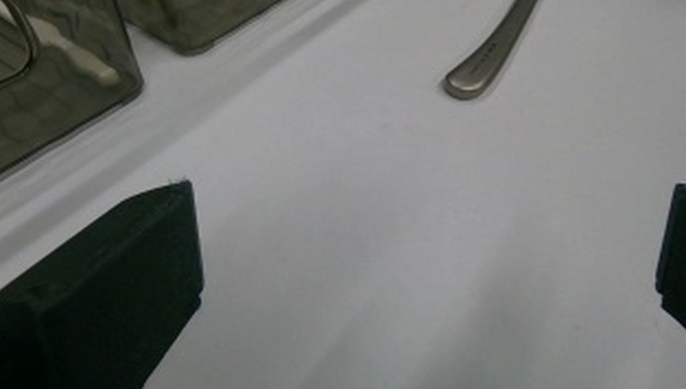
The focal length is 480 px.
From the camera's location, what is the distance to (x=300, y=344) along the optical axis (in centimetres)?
14.5

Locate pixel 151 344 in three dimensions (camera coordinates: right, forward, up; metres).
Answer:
(-0.030, 0.078, -0.023)

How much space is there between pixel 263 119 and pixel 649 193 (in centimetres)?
16.1

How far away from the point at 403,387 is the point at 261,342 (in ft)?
0.143

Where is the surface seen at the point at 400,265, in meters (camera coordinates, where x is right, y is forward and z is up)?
(0.020, 0.160, -0.024)

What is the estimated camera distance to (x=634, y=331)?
0.147 meters

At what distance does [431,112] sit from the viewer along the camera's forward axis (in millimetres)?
205

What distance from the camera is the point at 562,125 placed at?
0.202 m

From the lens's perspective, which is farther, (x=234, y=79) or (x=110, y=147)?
(x=234, y=79)

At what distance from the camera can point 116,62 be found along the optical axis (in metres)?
0.188

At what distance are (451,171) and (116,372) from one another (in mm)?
141

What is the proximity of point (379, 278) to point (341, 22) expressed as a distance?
0.145 metres

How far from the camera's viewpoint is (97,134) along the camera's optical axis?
192mm

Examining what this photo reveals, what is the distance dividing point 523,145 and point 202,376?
0.481ft

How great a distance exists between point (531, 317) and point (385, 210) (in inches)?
2.41

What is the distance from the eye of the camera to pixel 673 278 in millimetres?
78

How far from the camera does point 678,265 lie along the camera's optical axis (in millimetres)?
76

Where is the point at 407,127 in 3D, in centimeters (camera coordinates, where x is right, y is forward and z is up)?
(2.8, 19.9, 2.8)

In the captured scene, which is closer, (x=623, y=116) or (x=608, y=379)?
(x=608, y=379)

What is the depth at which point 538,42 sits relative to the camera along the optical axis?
23.8 centimetres

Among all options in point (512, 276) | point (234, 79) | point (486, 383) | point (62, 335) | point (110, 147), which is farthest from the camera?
point (234, 79)

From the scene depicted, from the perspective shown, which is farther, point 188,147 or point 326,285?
point 188,147

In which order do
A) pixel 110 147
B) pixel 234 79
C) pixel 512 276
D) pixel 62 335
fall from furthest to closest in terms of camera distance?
pixel 234 79 → pixel 110 147 → pixel 512 276 → pixel 62 335
